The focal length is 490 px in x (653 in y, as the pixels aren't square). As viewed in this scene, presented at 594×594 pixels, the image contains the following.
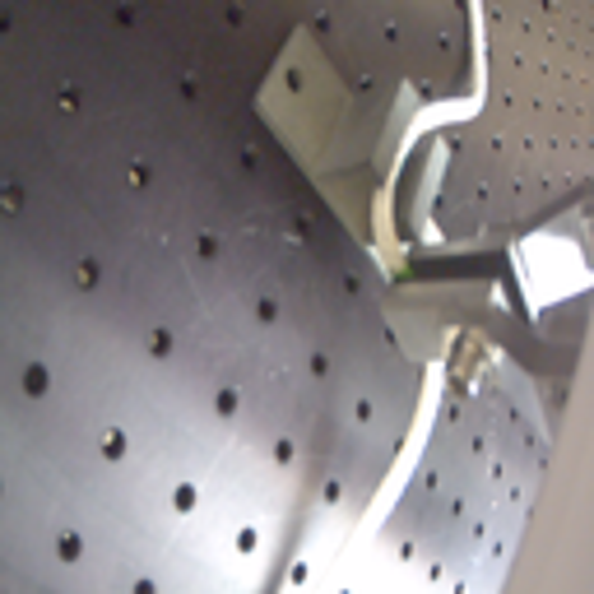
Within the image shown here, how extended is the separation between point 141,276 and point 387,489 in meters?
0.09

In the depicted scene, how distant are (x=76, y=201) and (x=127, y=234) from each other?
0.01 m

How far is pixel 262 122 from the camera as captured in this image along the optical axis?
0.470ft

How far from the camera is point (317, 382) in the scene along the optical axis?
157 millimetres

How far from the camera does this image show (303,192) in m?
0.15

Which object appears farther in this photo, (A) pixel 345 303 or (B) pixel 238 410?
(A) pixel 345 303

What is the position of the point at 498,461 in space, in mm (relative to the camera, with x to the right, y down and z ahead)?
(98, 60, 224)

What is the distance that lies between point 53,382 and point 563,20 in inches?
12.67

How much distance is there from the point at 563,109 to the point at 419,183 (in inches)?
7.22

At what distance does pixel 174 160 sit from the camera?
0.13 meters

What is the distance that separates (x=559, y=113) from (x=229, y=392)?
0.24m

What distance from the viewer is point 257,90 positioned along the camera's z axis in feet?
0.47

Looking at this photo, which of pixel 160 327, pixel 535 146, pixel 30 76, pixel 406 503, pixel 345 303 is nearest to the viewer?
pixel 30 76

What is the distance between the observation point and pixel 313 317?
155 mm

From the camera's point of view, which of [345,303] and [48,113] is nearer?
[48,113]

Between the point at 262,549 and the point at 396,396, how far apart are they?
6.6 centimetres

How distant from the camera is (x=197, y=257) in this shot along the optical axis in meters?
0.13

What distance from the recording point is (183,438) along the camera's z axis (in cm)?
13.0

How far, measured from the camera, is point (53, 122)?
0.11m

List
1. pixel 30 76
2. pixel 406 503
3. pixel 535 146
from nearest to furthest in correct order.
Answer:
1. pixel 30 76
2. pixel 406 503
3. pixel 535 146

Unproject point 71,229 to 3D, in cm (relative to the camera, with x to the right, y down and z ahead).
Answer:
(-5.7, -1.3, 11.2)

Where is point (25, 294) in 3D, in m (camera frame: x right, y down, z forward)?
(-0.067, -0.001, 0.105)

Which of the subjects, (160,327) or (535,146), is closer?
(160,327)
